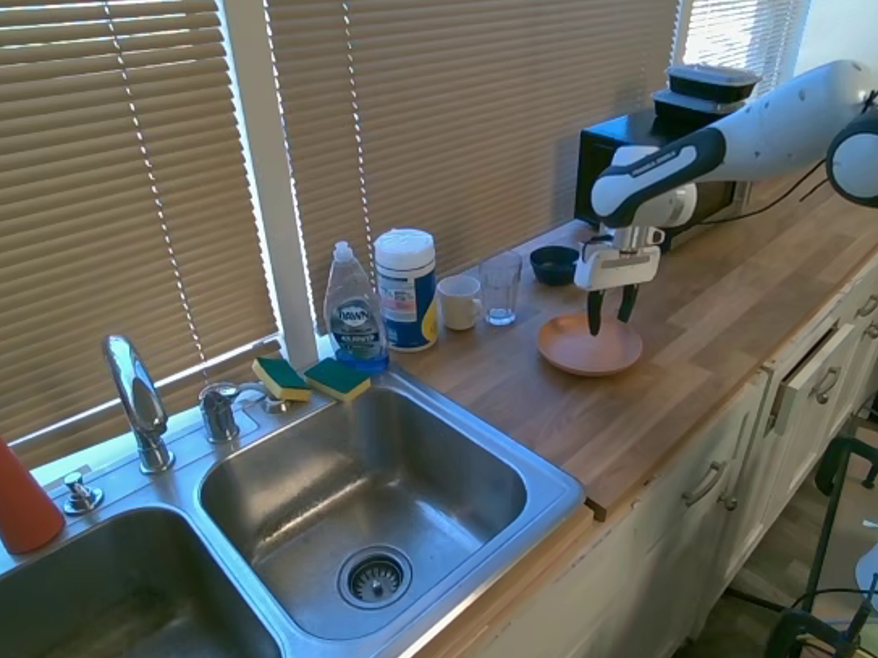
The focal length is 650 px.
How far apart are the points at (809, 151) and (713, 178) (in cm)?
12.5
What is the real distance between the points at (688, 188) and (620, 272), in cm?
20.4
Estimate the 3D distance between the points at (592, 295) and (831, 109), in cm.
50.8
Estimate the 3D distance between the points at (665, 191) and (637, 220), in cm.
9.0
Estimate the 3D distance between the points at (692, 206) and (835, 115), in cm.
30.6
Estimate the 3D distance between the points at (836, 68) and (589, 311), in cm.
56.3
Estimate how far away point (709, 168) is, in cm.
87.4
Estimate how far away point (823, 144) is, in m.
0.784
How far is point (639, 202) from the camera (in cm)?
97.5
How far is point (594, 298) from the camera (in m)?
1.174
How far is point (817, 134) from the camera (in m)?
0.775
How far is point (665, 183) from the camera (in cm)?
92.3
